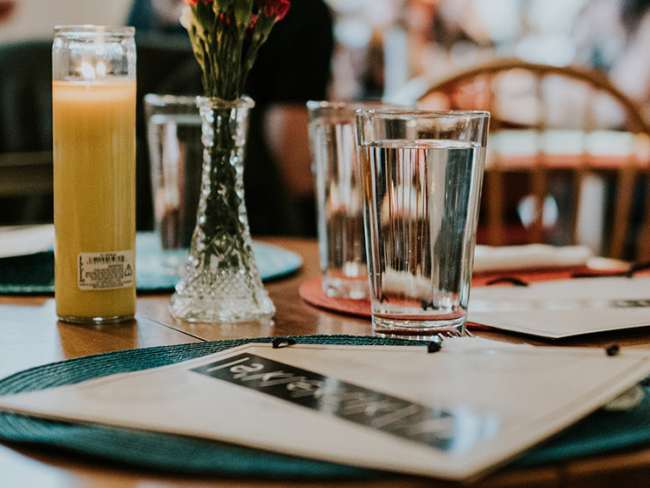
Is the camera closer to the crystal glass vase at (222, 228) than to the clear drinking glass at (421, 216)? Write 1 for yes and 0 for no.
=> 0
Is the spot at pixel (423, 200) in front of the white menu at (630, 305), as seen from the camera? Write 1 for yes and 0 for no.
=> 1
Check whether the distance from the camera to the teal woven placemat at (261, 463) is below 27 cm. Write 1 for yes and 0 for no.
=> 0
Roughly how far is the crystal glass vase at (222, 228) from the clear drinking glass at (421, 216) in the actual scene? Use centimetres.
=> About 18.5 cm
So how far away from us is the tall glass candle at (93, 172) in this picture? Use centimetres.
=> About 89.4 cm
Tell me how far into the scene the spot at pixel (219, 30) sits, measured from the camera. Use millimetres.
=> About 879 mm
